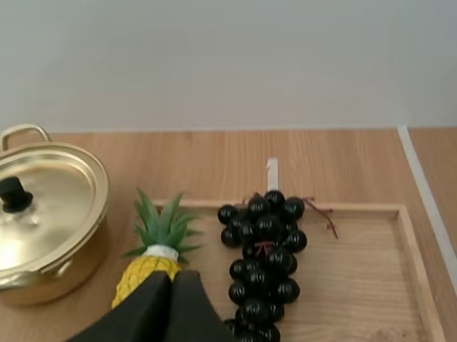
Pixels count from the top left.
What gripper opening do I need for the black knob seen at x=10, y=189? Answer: 0.021 metres
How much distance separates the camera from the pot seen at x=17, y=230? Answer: 0.355 metres
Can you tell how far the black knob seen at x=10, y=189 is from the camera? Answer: 0.357 metres
